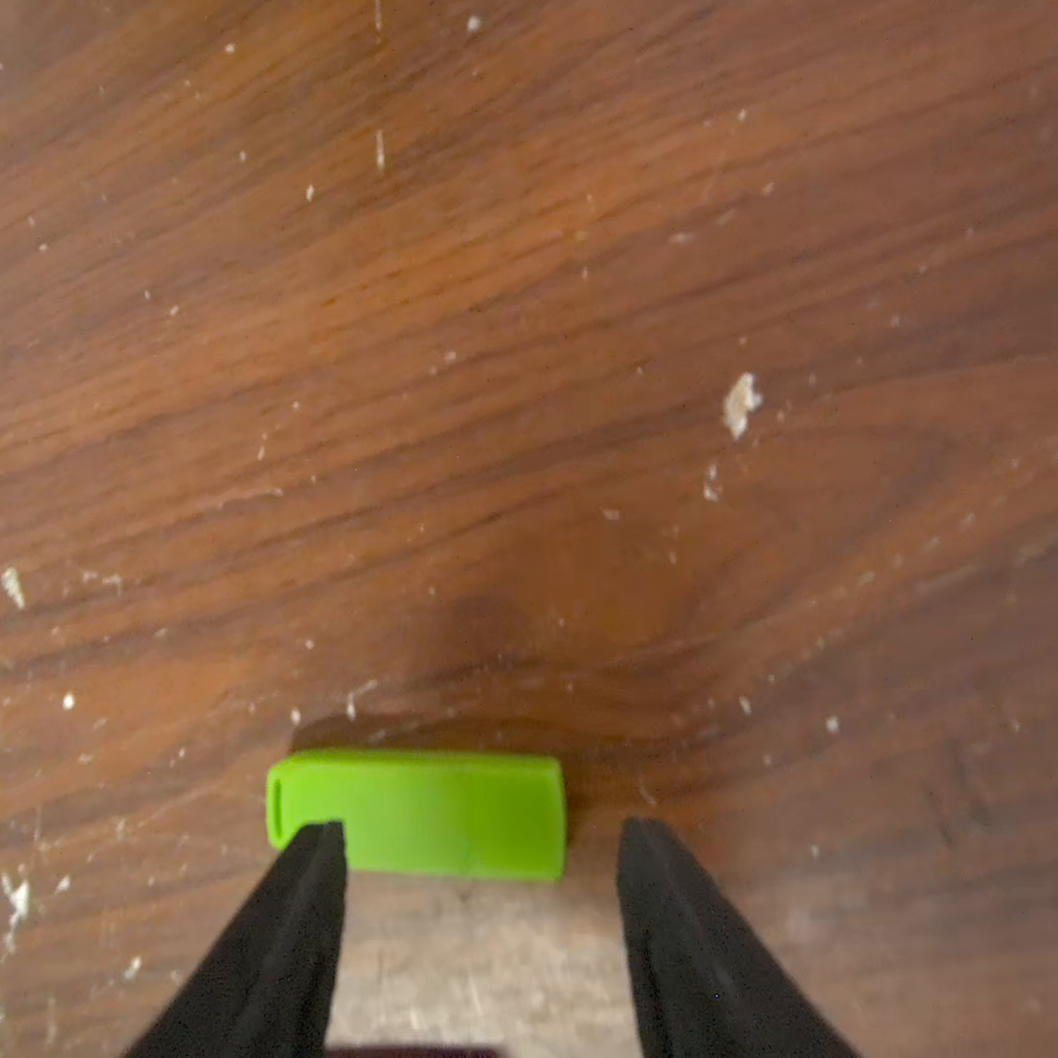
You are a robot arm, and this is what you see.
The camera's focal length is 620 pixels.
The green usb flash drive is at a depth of 12 cm.
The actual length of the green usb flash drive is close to 6 cm.
